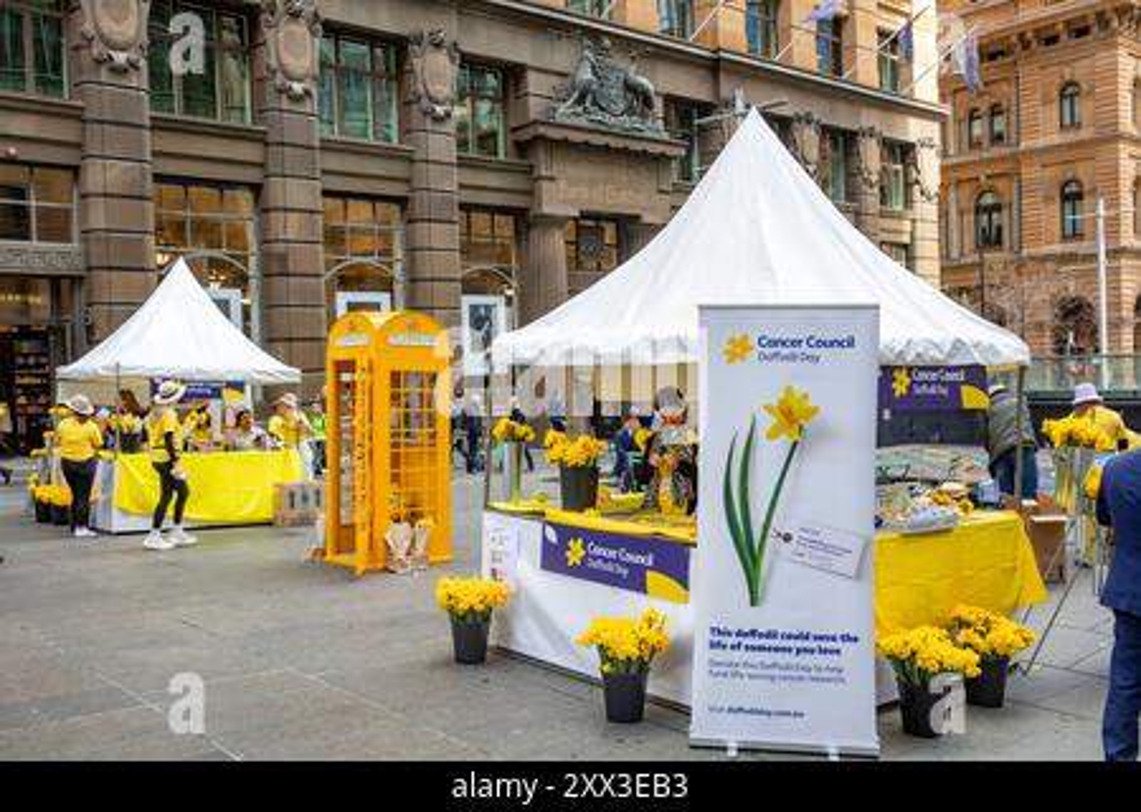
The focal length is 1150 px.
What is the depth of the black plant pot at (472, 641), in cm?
814.8
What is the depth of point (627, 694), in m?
6.711
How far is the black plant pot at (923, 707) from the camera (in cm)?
645.7
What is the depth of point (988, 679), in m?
6.992
